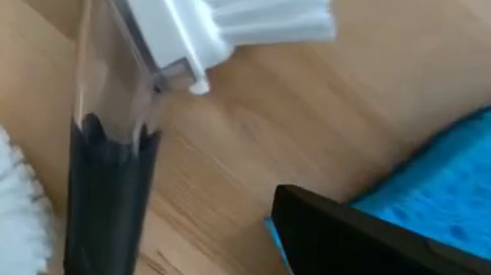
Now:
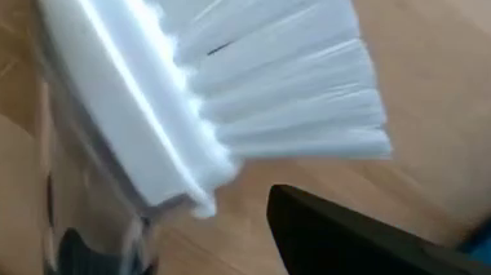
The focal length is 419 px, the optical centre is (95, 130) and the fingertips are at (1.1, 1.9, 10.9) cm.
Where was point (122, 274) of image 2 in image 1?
[133, 135]
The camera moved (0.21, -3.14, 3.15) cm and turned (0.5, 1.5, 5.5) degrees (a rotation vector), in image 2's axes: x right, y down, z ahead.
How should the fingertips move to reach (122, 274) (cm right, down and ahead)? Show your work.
Same point in image 1: (133, 135)
Lens distortion: small
Corrected for the turn = (133, 135) rotated by (-0.5, -1.5, -5.5) degrees = (122, 136)
Disparity in y = 136 − 274 = -138 px
Pixels from centre = 136 − 130 = 6 px
Depth = (focal length × move down − pixels from centre × move ahead) ÷ disparity = (419 × (-3.14) − 6 × 3.15) ÷ (-138) = (-1315.66 − 18.9) ÷ (-138) = -1334.56 ÷ (-138) = 9.7 cm
Right of the camera = (x − centre x) × depth ÷ focal length = (122 − 95) × 9.7 ÷ 419 = 0.6 cm
Down from the camera = (y − centre y) × depth ÷ focal length = (274 − 130) × 9.7 ÷ 419 = 3.3 cm
Offset = (right, down, depth) − fingertips = (0.6, 3.3, 9.7) − (1.1, 1.9, 10.9) = (-0.5, 1.4, -1.2) cm
Between the fingers? yes
